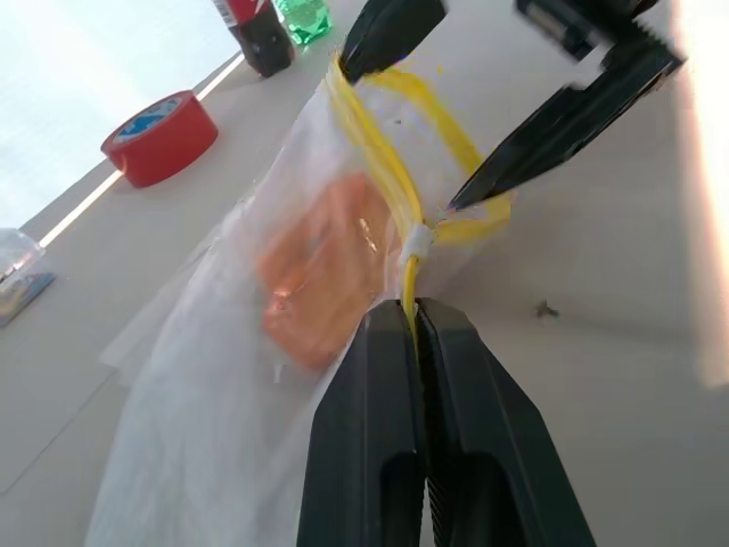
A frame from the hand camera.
Query: Hey, which is nearer the camera, the orange snack @ [325, 268] or the spot at pixel [275, 24]?
Result: orange snack @ [325, 268]
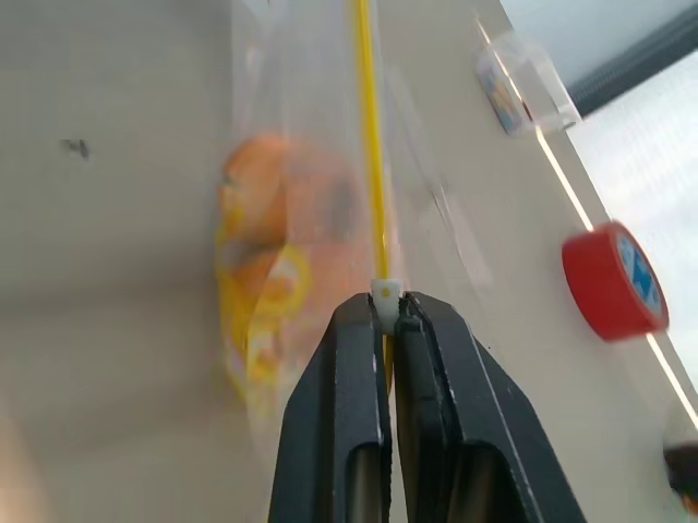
Query: Hey, which is nearer the camera, the snacks @ [274, 196] or the spot at pixel [502, 93]?
Result: snacks @ [274, 196]
